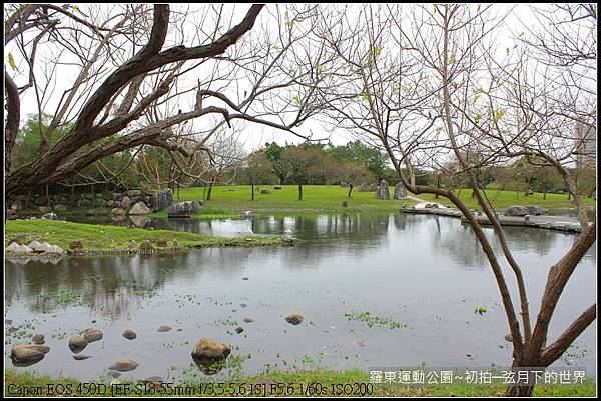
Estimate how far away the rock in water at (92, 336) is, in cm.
771.5
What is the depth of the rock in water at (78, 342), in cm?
735.9
